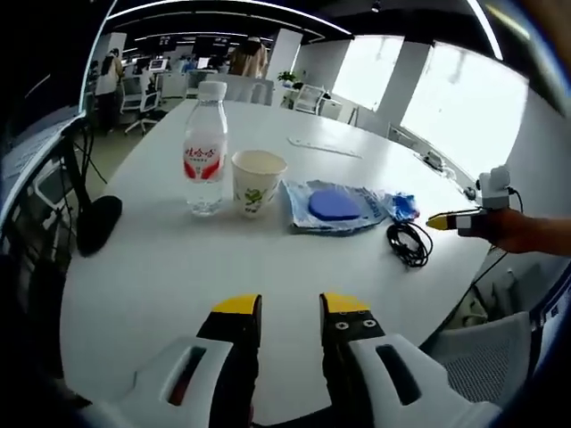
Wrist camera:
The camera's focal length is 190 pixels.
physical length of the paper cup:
9 centimetres.
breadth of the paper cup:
6 centimetres.
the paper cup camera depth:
22 centimetres.
